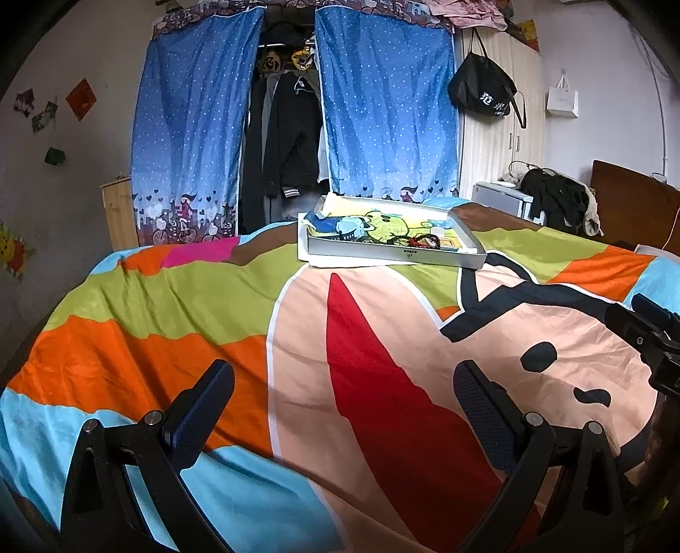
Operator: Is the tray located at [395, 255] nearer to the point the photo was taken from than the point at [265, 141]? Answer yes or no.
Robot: Yes
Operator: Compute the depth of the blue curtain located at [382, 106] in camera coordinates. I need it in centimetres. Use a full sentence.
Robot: Measured from the camera, the blue curtain located at [382, 106] is 96.3cm away.
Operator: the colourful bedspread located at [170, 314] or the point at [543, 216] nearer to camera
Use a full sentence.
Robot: When the colourful bedspread located at [170, 314] and the point at [543, 216] are compared by distance to the camera, the closer is the colourful bedspread located at [170, 314].
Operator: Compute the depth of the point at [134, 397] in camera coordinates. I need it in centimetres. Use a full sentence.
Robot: The distance between the lens and the point at [134, 397] is 22.1cm.
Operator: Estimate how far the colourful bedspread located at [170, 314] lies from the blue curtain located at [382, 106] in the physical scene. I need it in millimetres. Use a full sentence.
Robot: The straight-line distance between the blue curtain located at [382, 106] and the colourful bedspread located at [170, 314] is 1146mm.
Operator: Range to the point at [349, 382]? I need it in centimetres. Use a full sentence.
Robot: From the viewpoint of this photo, the point at [349, 382] is 31.5cm away.
